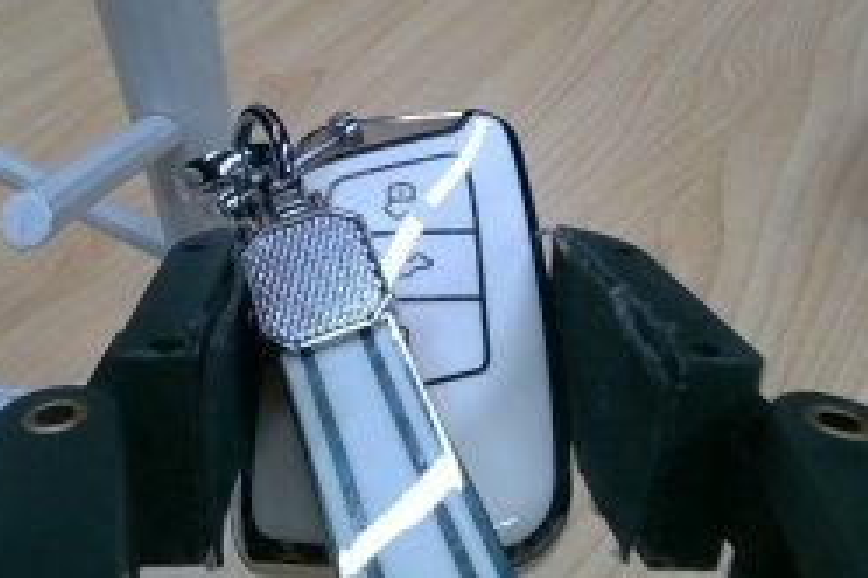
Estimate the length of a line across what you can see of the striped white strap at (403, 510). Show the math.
True size ≈ 1.4 cm
Endpoints: (329, 535), (472, 487)
Size in pixels = √((472 − 329)² + (535 − 487)²) = 151 px
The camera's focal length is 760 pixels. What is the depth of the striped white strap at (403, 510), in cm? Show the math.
Depth = focal length × true size / size in pixels = 760 × 1.4 / 151 = 7.0 cm
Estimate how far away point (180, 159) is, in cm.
14.1
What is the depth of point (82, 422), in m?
0.066
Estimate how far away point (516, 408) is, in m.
0.094
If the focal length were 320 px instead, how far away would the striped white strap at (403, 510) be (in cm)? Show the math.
Depth = focal length × true size / size in pixels = 320 × 1.4 / 151 = 3.0 cm
